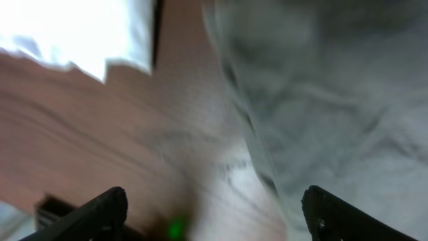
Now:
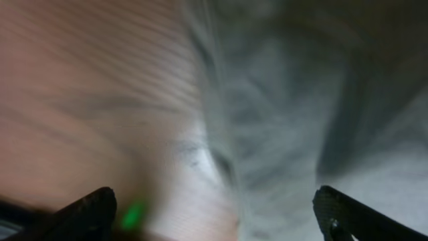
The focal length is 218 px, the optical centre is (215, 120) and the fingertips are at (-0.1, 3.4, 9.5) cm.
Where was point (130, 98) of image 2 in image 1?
[184, 132]
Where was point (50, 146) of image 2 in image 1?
[123, 169]
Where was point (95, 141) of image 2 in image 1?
[157, 165]
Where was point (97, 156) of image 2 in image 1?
[156, 177]
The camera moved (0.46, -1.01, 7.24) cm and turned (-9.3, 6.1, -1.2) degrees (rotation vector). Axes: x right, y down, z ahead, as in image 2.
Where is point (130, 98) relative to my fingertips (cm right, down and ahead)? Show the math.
In image 1: (184, 132)
Lens distortion: small
Corrected for the turn = (184, 132) rotated by (9.3, -6.1, 1.2) degrees = (160, 95)
Parallax in x = 160 - 130 = 30 px
Pixels from centre = 160 - 215 = -55 px
Depth = (focal length · move right - pixels from centre · move ahead) / parallax = (218 · 0.46 - (-55) · 7.24) / 30 = (100.28 - (-398.2)) / 30 = 498.48 / 30 = 16.6 cm
Right of the camera = (x - centre x) · depth / focal length = (130 - 215) · 16.6 / 218 = -6.5 cm
Down from the camera = (y - centre y) · depth / focal length = (98 - 120) · 16.6 / 218 = -1.7 cm
From the fingertips = (right, down, depth) - fingertips = (-6.5, -1.7, 16.6) - (-0.1, 3.4, 9.5) = (-6.4, -5.1, 7.1) cm
Between the fingers? no
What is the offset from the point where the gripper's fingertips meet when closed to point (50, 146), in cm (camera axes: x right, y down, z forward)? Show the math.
In image 1: (123, 169)
Lens distortion: small
Corrected for the turn = (123, 169) rotated by (9.3, -6.1, 1.2) degrees = (96, 132)
Parallax in x = 96 - 50 = 46 px
Pixels from centre = 96 - 215 = -119 px
Depth = (focal length · move right - pixels from centre · move ahead) / parallax = (218 · 0.46 - (-119) · 7.24) / 46 = (100.28 - (-861.56)) / 46 = 961.84 / 46 = 20.9 cm
Right of the camera ≈ -16.1 cm
Down from the camera ≈ 2.5 cm
From the fingertips = (right, down, depth) - fingertips = (-16.1, 2.5, 20.9) - (-0.1, 3.4, 9.5) = (-16.0, -0.9, 11.4) cm
Between the fingers? no
